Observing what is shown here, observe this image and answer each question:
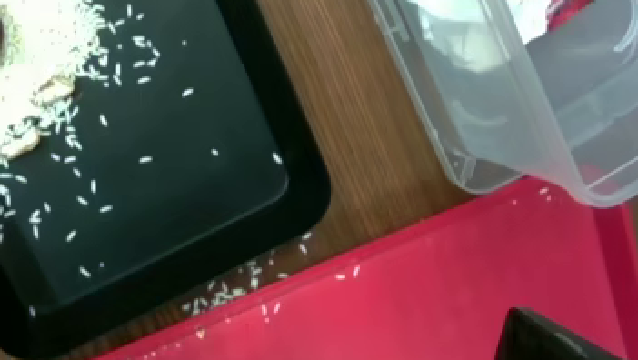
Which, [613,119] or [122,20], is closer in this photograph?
[122,20]

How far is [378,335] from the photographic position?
39.0cm

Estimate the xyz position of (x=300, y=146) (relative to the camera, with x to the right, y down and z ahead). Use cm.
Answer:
(-1.1, -1.9, 33.1)

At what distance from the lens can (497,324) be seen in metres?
0.419

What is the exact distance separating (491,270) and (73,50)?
294mm

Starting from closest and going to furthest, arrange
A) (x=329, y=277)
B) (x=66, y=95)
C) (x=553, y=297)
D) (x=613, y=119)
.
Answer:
(x=66, y=95) → (x=329, y=277) → (x=613, y=119) → (x=553, y=297)

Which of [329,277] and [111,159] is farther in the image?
[329,277]

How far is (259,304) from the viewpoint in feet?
1.172

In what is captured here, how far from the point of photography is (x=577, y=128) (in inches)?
16.04

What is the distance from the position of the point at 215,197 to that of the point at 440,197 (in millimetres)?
144

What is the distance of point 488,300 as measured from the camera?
0.414 m

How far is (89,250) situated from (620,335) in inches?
14.39

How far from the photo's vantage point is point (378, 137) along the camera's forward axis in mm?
370

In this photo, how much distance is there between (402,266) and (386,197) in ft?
0.149

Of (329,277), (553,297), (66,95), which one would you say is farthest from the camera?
(553,297)

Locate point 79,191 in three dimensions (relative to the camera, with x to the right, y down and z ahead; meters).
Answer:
(-0.131, 0.007, 0.308)

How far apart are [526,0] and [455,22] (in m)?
0.047

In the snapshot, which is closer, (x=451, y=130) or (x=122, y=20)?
(x=122, y=20)

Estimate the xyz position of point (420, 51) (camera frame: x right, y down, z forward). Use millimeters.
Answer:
(59, -77, 363)

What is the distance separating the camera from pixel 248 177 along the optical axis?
1.121 ft

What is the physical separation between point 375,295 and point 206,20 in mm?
197

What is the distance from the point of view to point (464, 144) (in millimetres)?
382

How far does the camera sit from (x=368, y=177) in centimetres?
37.2
